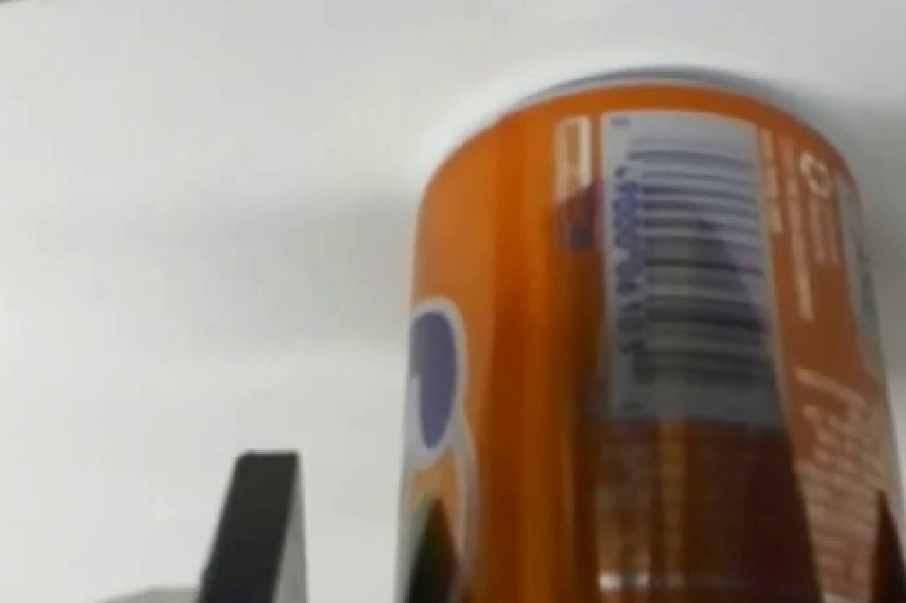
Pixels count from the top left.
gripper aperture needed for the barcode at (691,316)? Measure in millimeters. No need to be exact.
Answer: 18 millimeters.
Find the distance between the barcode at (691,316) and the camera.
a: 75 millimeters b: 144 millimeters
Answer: b: 144 millimeters
